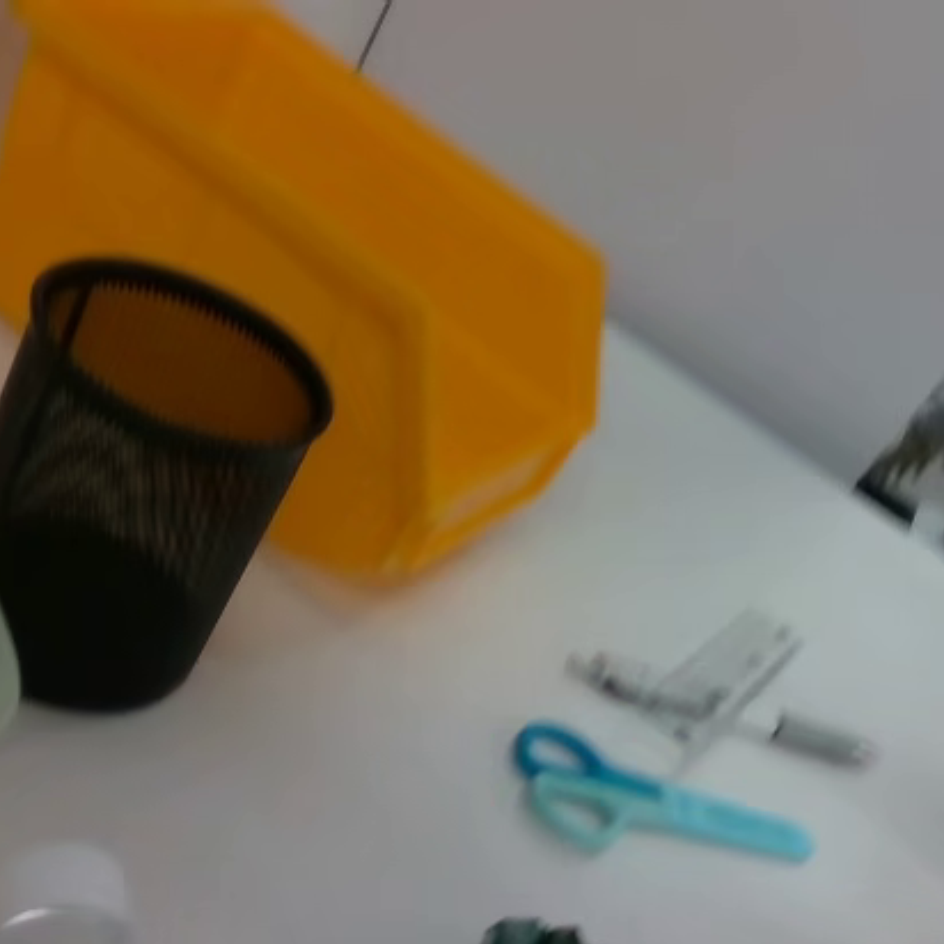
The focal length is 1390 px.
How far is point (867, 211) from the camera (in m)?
0.80
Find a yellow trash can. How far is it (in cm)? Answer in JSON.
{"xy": [186, 136], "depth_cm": 44.8}
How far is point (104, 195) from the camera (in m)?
0.47
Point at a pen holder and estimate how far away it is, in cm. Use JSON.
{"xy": [156, 422], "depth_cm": 34.1}
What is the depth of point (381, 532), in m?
0.47
